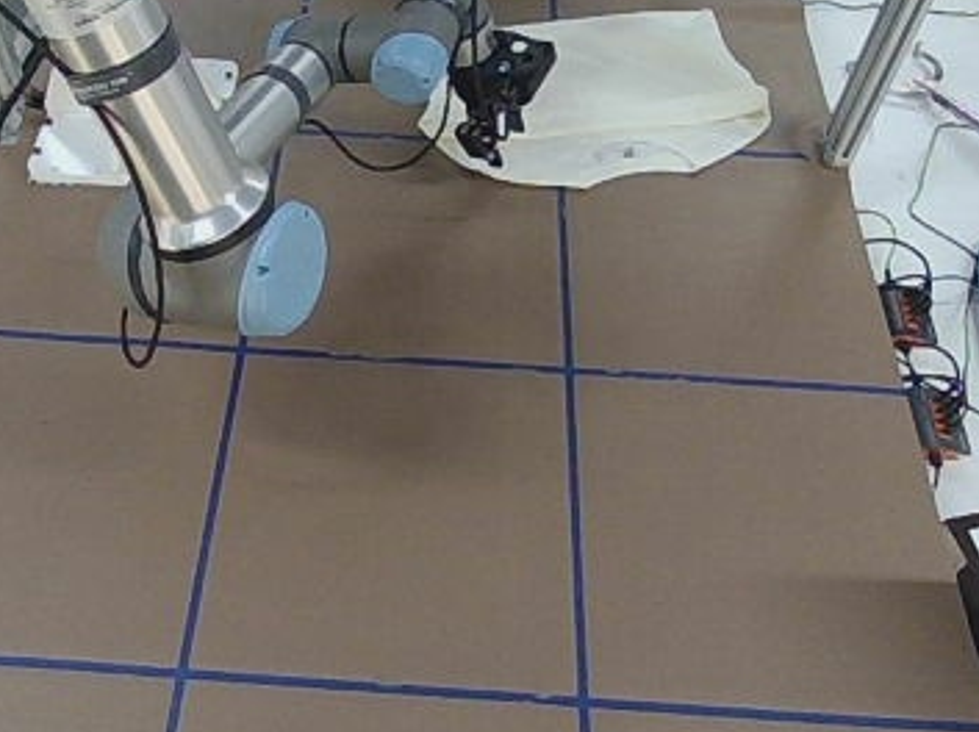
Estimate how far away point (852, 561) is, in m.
1.093
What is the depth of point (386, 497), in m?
1.137
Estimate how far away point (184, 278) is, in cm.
85.7
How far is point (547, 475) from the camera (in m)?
1.149
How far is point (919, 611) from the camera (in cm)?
105.8
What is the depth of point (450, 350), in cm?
125.3
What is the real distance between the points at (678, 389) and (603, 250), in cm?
23.2
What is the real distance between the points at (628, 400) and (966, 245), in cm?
65.7
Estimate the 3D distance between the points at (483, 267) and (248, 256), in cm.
55.2
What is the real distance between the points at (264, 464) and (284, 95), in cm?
40.6
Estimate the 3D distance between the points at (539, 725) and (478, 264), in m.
0.596
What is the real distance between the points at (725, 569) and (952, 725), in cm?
24.9
